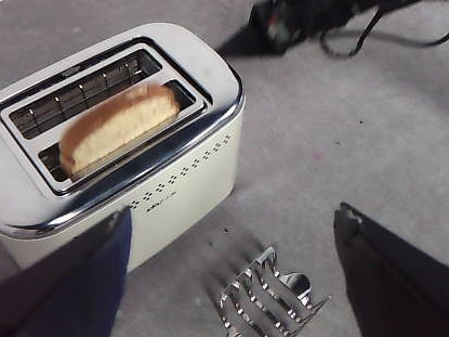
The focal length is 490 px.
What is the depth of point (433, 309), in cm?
8.2
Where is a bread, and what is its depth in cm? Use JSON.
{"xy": [118, 125], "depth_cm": 39.2}
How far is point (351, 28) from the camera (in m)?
0.80
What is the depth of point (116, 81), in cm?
49.8
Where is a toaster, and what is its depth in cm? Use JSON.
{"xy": [172, 177], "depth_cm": 43.4}
